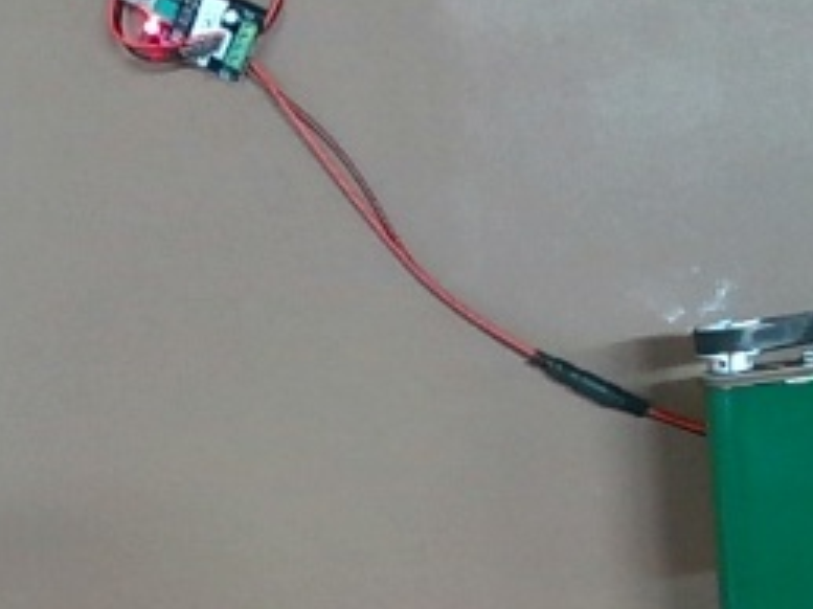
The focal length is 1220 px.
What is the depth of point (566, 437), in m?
0.586
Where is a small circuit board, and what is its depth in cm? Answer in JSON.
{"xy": [205, 20], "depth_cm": 54.6}
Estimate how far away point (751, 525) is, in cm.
52.2
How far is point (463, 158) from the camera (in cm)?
56.5
